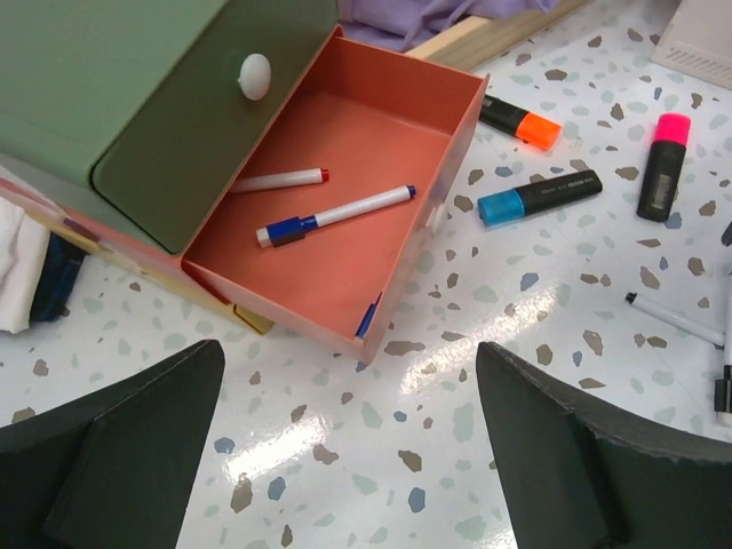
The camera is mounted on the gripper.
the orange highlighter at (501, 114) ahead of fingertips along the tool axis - 30.4 cm.
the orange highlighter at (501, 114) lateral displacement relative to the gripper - Right 12.9 cm.
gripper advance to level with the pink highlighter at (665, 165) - 23.7 cm.
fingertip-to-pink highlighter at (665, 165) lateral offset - Right 25.7 cm.
